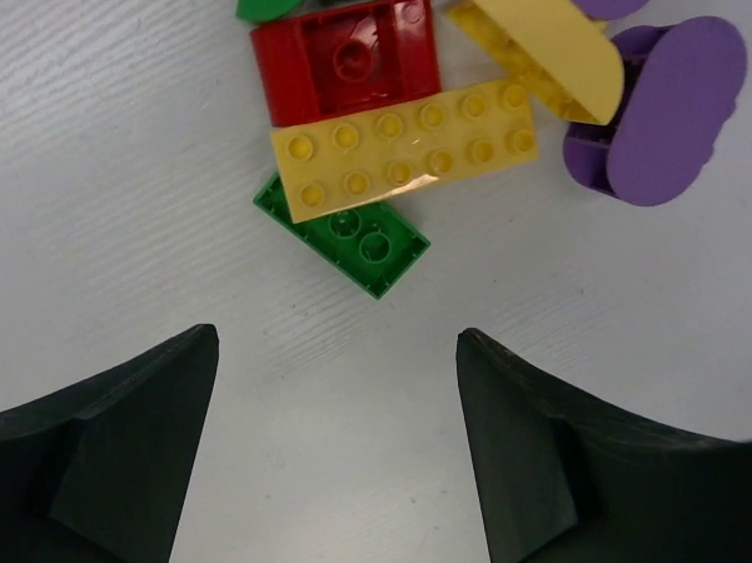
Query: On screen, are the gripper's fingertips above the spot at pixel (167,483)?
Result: yes
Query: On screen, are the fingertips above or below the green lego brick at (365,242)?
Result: below
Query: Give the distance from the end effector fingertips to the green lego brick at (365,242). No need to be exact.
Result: 6 cm
